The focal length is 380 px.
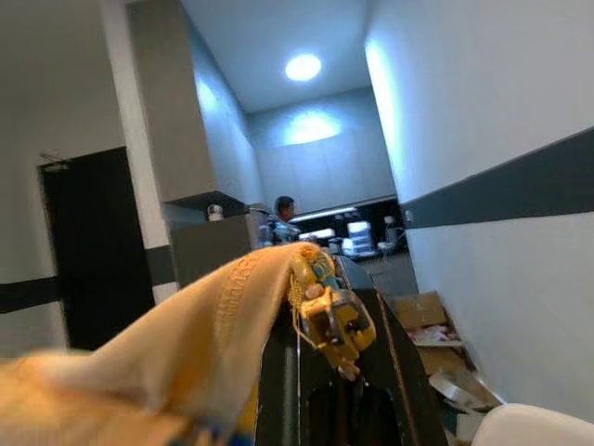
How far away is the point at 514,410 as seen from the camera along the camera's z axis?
664 mm

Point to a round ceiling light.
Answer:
(303,68)

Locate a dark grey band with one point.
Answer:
(520, 181)

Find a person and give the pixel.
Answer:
(280, 216)
